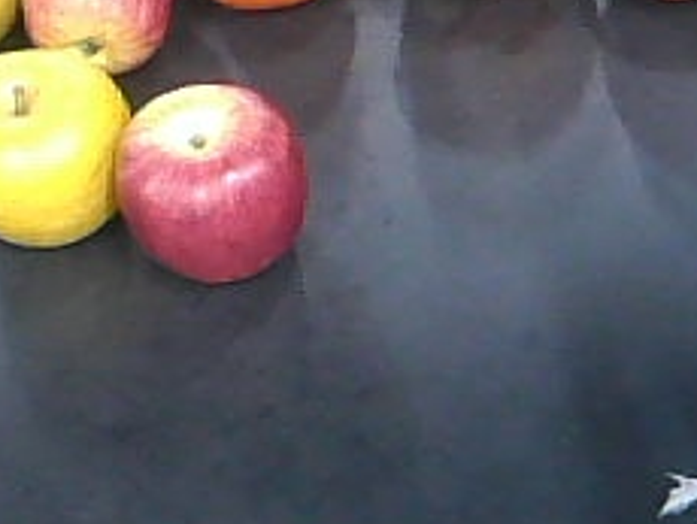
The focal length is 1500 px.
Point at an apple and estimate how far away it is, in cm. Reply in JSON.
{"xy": [213, 186], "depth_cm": 58.3}
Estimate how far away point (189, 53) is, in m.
0.720
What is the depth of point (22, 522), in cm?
56.5
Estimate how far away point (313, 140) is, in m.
0.680
